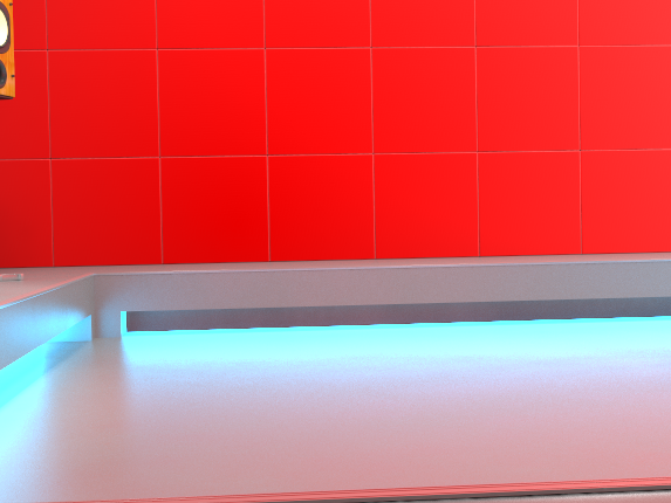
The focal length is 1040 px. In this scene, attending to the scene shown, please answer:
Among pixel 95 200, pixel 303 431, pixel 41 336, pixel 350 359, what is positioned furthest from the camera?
pixel 95 200

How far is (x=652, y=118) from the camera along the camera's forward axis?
503 centimetres

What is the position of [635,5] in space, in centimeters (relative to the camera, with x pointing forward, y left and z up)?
(501, -144, 118)

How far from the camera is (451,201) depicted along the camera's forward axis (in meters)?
4.95

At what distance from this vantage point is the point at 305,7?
486cm

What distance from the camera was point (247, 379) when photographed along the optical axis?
9.41 feet

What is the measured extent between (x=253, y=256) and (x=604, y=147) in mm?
1764

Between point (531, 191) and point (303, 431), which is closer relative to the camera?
point (303, 431)

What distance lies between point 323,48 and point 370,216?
821 millimetres

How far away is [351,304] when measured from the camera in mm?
4111

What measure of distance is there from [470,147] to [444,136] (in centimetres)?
14

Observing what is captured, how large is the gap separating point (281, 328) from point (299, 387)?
156 cm

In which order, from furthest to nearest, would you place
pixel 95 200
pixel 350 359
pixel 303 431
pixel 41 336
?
pixel 95 200 → pixel 350 359 → pixel 41 336 → pixel 303 431

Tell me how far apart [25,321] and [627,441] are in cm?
156

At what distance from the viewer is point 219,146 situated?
484 centimetres

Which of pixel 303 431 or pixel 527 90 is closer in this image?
pixel 303 431

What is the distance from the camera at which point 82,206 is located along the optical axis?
15.7ft

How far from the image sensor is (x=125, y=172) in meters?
4.80

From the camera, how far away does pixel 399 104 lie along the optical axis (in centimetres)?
491

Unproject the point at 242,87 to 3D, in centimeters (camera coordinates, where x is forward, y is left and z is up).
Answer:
(484, 43, 77)

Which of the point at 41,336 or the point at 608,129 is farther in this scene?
the point at 608,129

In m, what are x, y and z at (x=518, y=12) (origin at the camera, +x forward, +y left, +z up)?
(4.95, -0.87, 1.14)

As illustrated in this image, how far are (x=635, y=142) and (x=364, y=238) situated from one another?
139cm
